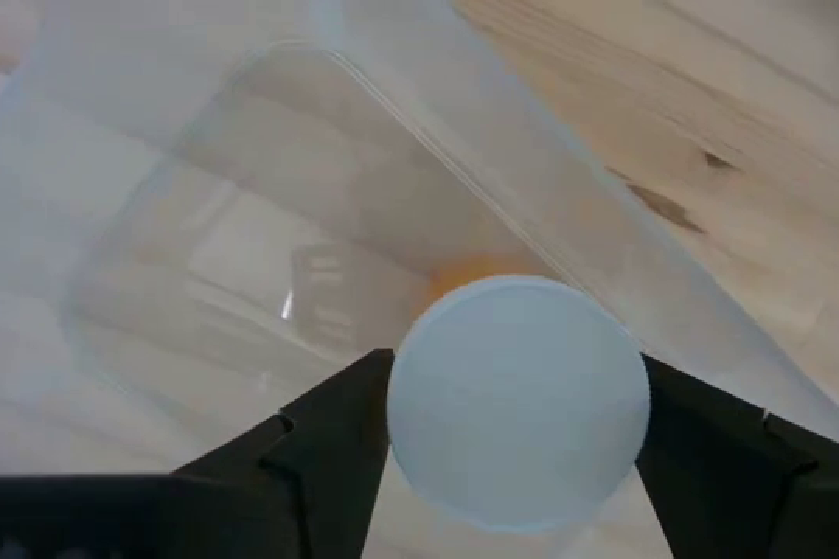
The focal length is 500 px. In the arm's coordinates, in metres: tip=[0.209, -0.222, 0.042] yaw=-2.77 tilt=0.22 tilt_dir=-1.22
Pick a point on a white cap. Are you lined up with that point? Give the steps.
White cap: pixel (415, 415)
Spot straight below the gripper: (514, 369)
Gap right in the picture ≈ -0.019 m
Gap up in the picture ≈ 0.001 m
Picture right, in the arm's axes = (cos(yaw), sin(yaw)) = (cos(-2.77), sin(-2.77)) = (-0.932, -0.363)
Picture up, in the arm's axes = (-sin(yaw), cos(yaw)) = (0.363, -0.932)
Move = gap right × picture right + gap up × picture up = -0.019 × (-0.932, -0.363) + 0.001 × (0.363, -0.932) = (0.018, 0.006) m
Goal = tip + move = (0.209, -0.222) + (0.018, 0.006) = (0.227, -0.216) m
Length of the move = √(0.018² + 0.006²) = 0.019 m
Lined up (within 0.02 m)? 0.019 < 0.02, so yes
